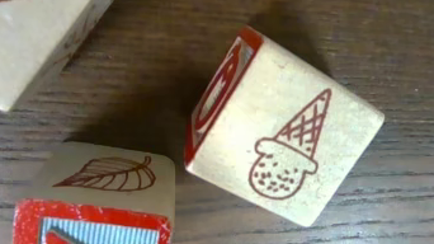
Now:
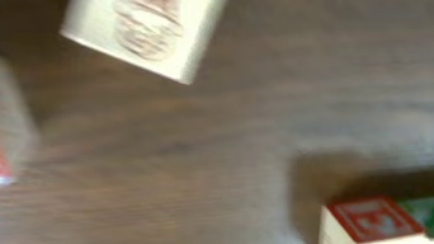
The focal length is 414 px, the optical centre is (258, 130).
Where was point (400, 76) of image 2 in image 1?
out of view
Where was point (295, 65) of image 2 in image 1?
[410, 191]
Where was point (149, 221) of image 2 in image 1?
out of view
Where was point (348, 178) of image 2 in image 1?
out of view
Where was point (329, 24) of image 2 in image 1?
out of view
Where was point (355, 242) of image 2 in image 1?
out of view
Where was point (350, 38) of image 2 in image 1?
out of view
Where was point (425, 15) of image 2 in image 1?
out of view
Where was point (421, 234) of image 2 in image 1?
out of view
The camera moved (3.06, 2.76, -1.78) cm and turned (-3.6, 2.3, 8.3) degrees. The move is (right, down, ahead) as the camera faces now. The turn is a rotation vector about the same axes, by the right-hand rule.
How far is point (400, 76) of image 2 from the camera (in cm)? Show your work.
In image 1: out of view, so can't triangulate
Depth by eye ≈ 16.1 cm
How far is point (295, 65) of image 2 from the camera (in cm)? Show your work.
In image 1: (410, 191)
Lens distortion: small
Corrected for the turn = (410, 191) rotated by (3.6, -2.3, -8.3) degrees = (396, 143)
Parallax in x = 396 − 295 = 101 px
Pixels from centre = 396 − 258 = 138 px
Depth = (focal length × move right − pixels from centre × move ahead) ÷ parallax = (414 × 3.06 − 138 × (-1.78)) ÷ 101 = (1266.84 − (-245.64)) ÷ 101 = 1512.48 ÷ 101 = 15.0 cm
